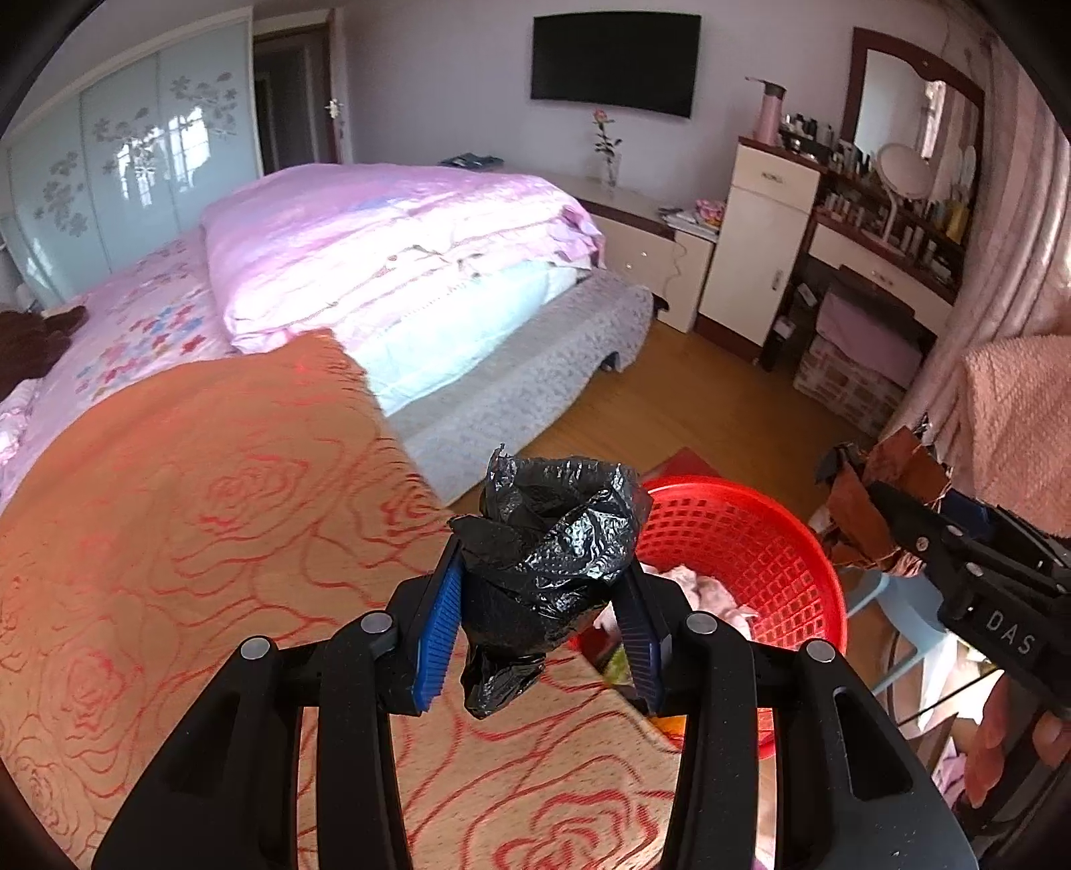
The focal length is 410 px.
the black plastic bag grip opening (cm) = 4
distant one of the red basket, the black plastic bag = red basket
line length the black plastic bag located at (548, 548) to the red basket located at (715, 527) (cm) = 26
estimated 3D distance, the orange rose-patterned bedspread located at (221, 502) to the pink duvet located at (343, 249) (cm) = 53
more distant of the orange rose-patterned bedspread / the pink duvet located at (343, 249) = pink duvet
